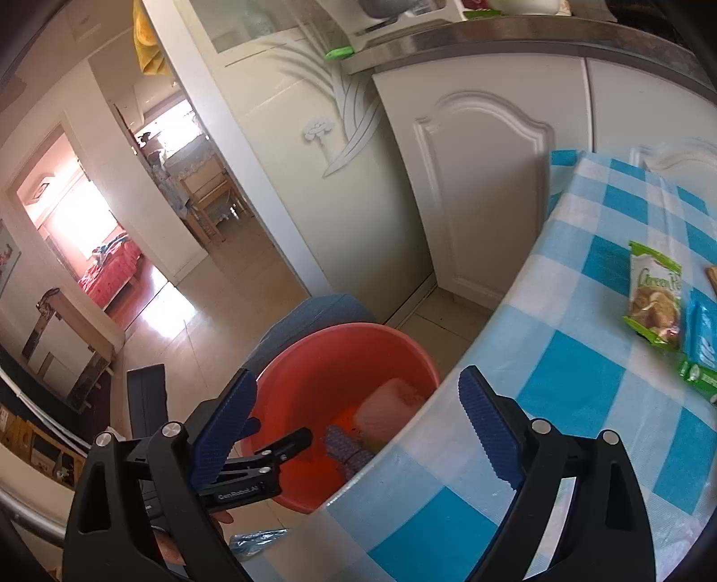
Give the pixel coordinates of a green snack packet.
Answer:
(654, 291)

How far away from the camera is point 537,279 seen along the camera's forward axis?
16.5 centimetres

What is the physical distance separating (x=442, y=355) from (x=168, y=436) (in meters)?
0.796

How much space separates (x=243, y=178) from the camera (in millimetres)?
419

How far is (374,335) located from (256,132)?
41.9cm

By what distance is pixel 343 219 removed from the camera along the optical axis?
628mm

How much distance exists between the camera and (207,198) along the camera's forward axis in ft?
6.497

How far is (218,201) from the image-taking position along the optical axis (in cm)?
218.1

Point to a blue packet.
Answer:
(704, 331)

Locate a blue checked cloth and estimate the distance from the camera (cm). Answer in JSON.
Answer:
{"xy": [560, 358], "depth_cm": 12.6}

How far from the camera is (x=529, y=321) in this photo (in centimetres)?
14.9

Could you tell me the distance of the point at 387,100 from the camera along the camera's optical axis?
1.475 feet

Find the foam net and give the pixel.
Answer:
[390,408]

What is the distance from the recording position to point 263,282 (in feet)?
4.788

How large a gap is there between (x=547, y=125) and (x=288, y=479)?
56.8cm

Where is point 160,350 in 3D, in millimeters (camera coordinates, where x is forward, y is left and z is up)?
(1445, 1314, -354)

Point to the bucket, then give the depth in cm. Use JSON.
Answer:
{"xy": [314, 354], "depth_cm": 33.2}

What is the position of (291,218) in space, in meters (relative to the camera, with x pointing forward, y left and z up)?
(0.533, 0.140, 0.159)

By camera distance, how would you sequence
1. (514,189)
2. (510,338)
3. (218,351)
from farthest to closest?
(218,351) → (514,189) → (510,338)

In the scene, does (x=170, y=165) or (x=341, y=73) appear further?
(x=170, y=165)

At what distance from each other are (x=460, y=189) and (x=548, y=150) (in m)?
0.215

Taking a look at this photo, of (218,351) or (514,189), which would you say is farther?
(218,351)
